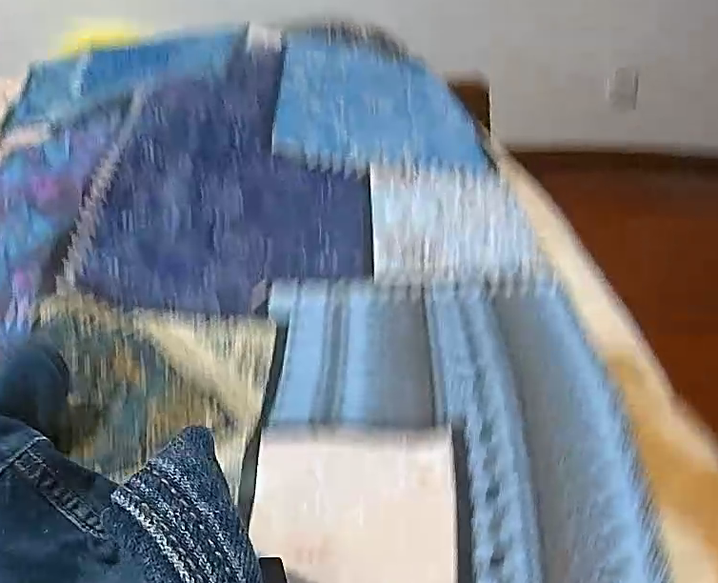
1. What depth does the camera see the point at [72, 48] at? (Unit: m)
1.185
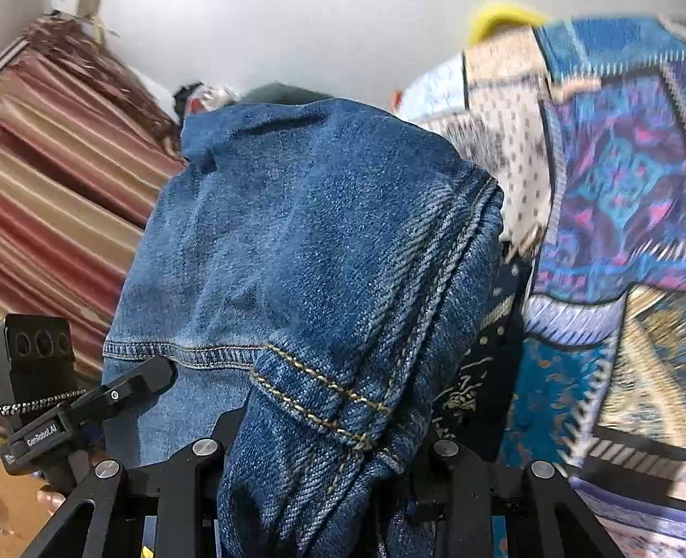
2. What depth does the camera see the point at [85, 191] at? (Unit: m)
1.286
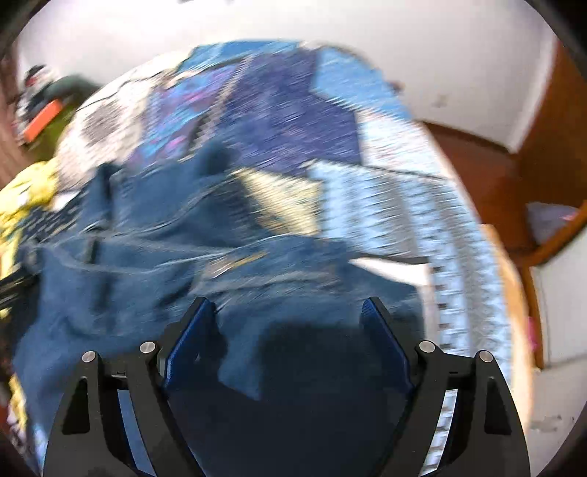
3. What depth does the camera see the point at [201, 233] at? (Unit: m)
0.141
